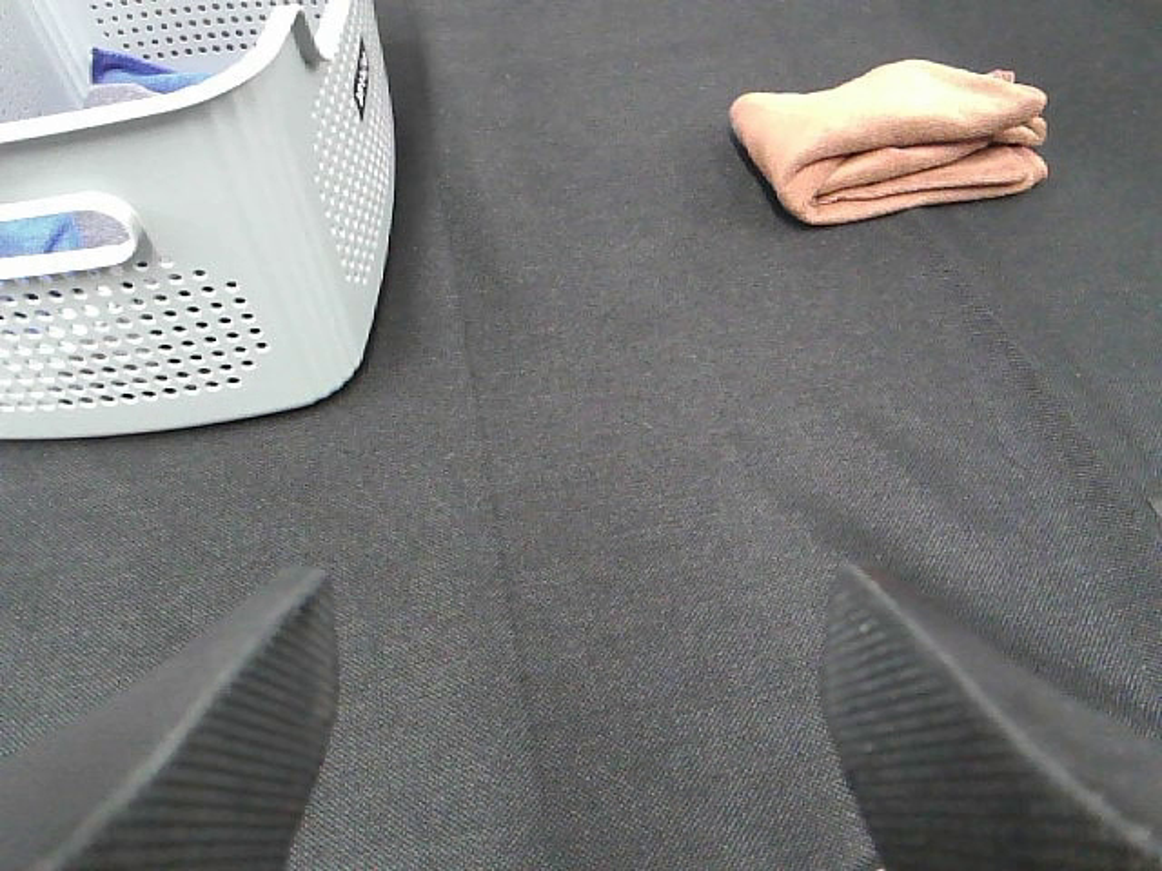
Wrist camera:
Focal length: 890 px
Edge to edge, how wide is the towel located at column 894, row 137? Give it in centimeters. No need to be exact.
Close to 9 cm.
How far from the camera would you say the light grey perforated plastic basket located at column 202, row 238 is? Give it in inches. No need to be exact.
It's 14 in away.
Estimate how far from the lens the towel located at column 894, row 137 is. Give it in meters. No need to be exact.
0.52 m.
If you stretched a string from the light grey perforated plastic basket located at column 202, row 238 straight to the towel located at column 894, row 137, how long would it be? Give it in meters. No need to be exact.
My estimate is 0.38 m.
